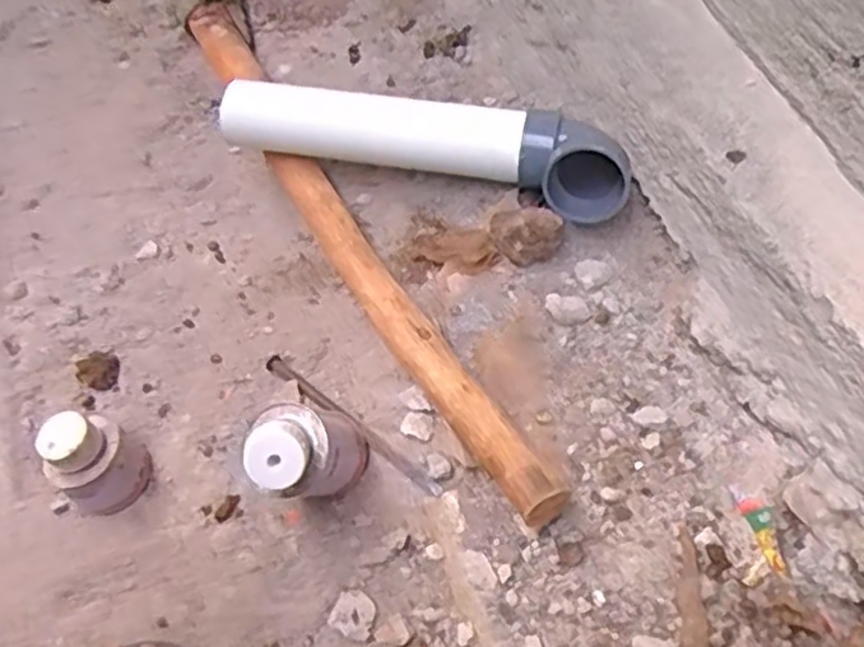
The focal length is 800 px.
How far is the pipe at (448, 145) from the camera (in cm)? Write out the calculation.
Opposite edges: (226, 88), (630, 182)
Real span ≈ 35.2 cm
Apparent span = √((630 − 226)² + (182 − 88)²) = 415 px
Depth = focal length × real span ÷ apparent span = 800 × 35.2 ÷ 415 = 67.9 cm
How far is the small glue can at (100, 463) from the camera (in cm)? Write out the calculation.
Opposite edges: (37, 453), (150, 454)
Real span ≈ 8.9 cm
Apparent span = √((150 − 37)² + (454 − 453)²) = 113 px
Depth = focal length × real span ÷ apparent span = 800 × 8.9 ÷ 113 = 63.0 cm
